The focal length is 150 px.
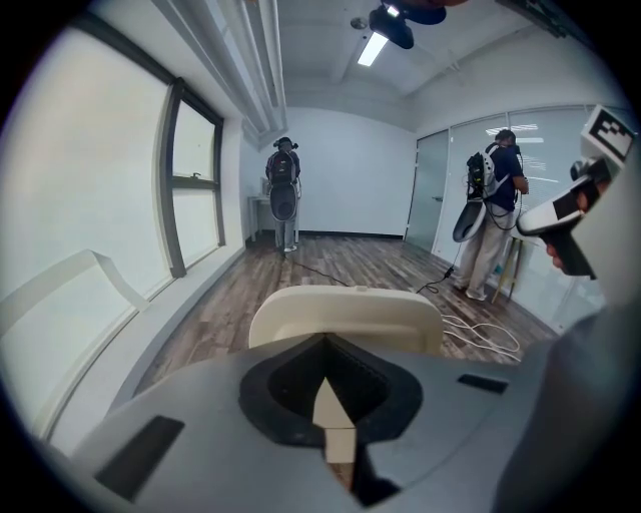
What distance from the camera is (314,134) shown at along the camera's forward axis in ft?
7.813

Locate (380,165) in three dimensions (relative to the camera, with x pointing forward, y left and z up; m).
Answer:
(2.700, -1.173, 1.856)

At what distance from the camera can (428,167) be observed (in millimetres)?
2411

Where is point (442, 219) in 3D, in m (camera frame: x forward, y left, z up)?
(2.231, -2.120, 0.654)

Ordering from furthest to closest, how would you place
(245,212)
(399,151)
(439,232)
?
(399,151) > (439,232) > (245,212)

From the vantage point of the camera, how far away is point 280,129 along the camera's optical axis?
89.57 inches

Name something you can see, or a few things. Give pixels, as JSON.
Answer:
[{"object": "lid", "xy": [347, 314]}]

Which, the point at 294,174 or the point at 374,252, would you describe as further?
the point at 374,252

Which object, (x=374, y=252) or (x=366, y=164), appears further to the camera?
(x=366, y=164)

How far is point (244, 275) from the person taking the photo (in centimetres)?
137.6

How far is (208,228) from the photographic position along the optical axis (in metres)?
1.636

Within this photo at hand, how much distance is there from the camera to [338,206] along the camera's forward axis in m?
2.935

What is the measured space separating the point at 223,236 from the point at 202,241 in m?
0.373

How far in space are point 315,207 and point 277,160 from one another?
4.534 ft

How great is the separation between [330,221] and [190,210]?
92.99 inches

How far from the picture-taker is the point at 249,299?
1045 mm

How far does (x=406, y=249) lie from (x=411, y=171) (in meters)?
1.794

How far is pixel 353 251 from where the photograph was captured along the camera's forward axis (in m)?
2.249
